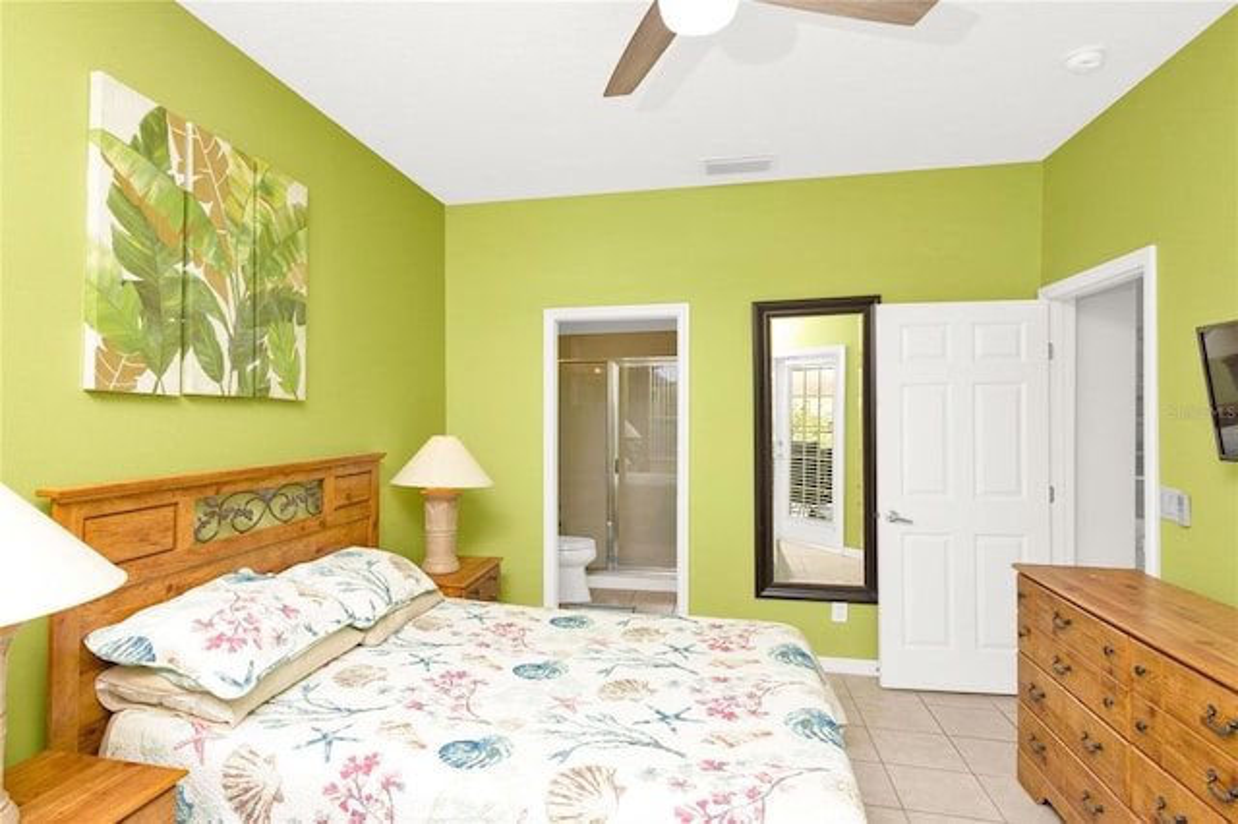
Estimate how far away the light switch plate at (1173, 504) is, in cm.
224.0
